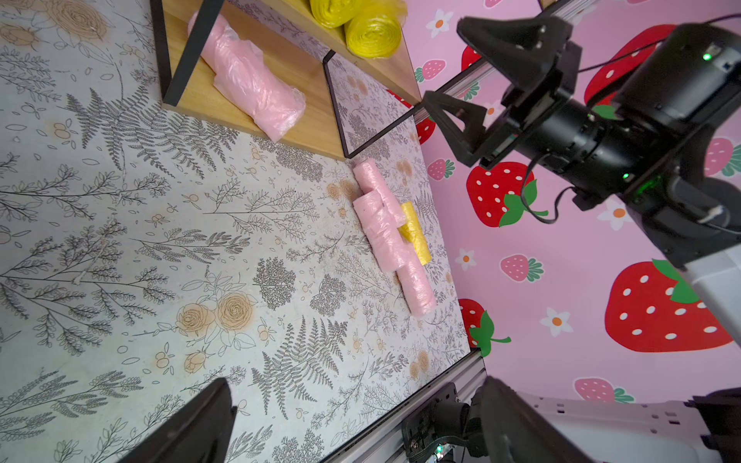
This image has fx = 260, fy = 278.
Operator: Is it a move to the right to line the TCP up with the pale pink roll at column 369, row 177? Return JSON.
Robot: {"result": true}
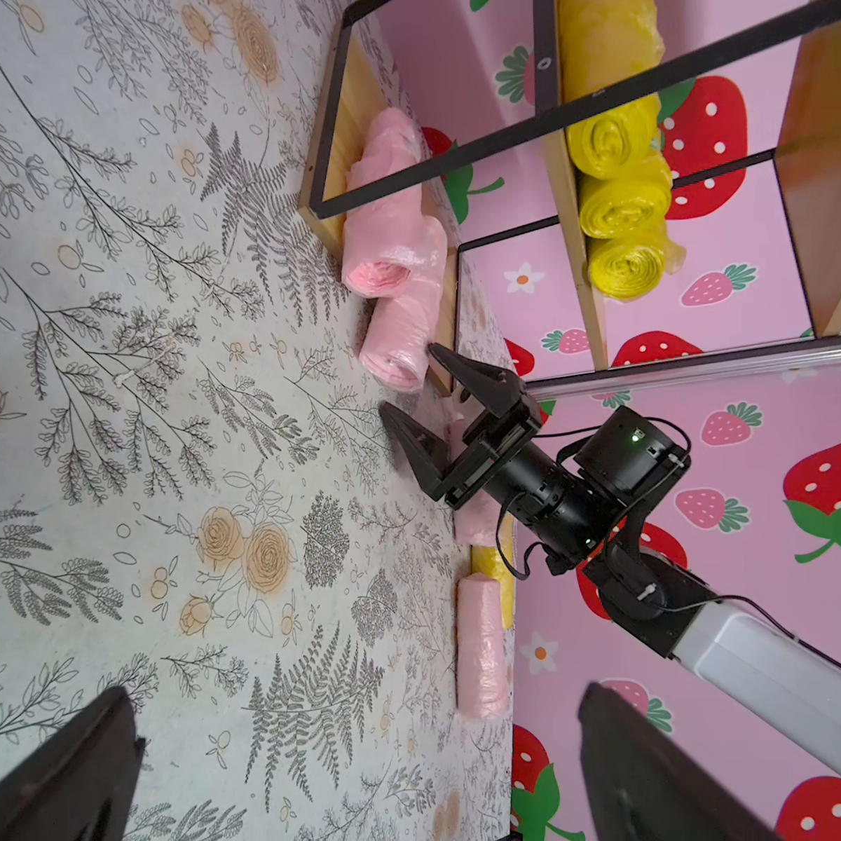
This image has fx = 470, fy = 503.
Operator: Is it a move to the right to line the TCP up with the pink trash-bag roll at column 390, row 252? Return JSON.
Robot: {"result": true}
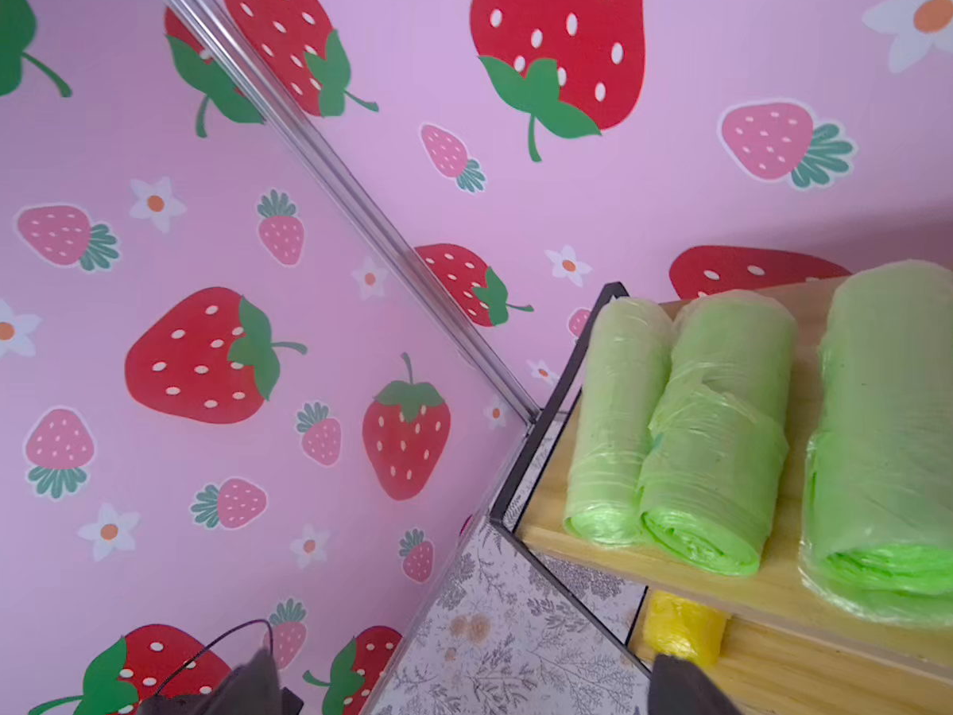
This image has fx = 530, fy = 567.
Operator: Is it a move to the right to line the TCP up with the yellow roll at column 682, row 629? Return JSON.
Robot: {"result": true}
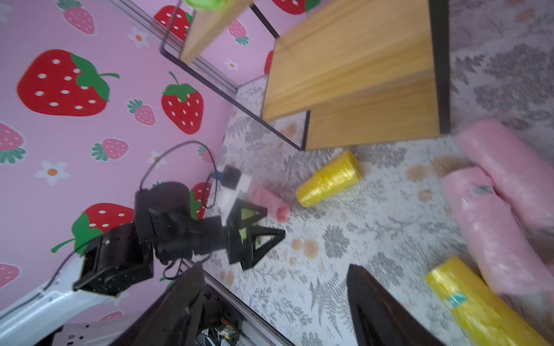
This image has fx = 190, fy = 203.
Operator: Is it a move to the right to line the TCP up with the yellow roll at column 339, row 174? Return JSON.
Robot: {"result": true}
